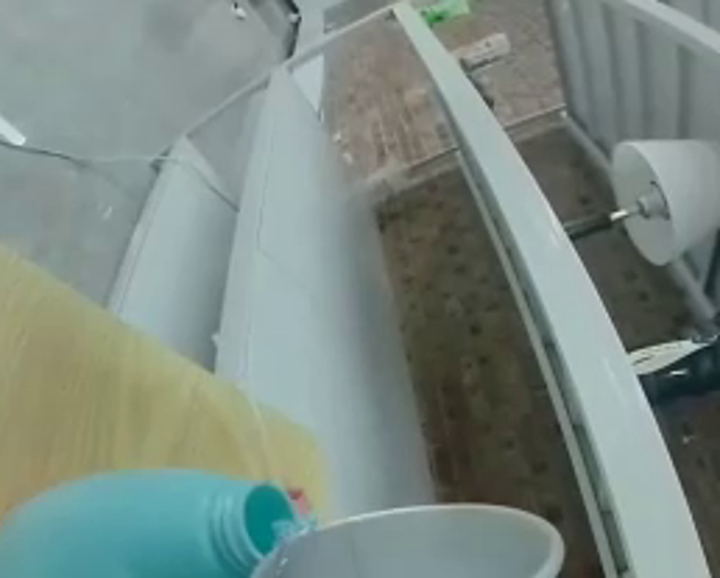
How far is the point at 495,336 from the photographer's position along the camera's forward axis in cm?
114.7

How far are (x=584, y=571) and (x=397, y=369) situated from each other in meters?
0.680

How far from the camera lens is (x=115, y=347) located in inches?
10.14

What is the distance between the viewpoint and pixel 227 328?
0.617 m

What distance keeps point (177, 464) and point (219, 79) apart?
8.876ft

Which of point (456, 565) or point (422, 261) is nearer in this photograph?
point (456, 565)

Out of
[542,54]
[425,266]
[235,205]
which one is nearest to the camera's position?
[425,266]

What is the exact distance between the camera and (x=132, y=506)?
0.352 feet

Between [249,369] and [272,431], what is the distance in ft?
0.749

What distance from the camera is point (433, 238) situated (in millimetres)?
1524

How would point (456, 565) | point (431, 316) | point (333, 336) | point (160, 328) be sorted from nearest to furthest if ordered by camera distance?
point (456, 565)
point (333, 336)
point (160, 328)
point (431, 316)

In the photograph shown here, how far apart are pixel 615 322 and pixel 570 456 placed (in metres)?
0.413

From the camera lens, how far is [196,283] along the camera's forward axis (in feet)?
4.159

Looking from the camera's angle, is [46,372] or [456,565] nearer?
[456,565]

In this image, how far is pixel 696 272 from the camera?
2.873ft

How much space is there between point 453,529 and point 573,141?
5.659 ft

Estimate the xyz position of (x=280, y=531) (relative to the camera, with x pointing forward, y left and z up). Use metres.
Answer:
(0.093, 0.022, -0.059)

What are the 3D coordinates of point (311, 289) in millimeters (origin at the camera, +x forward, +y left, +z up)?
(865, 97, 1)

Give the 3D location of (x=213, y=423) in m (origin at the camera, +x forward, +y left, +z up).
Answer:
(0.297, 0.111, -0.094)

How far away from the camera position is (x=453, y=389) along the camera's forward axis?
110.7 cm

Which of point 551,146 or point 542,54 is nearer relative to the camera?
point 551,146

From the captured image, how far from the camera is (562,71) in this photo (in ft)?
4.530

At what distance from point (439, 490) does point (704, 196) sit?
2.757 feet
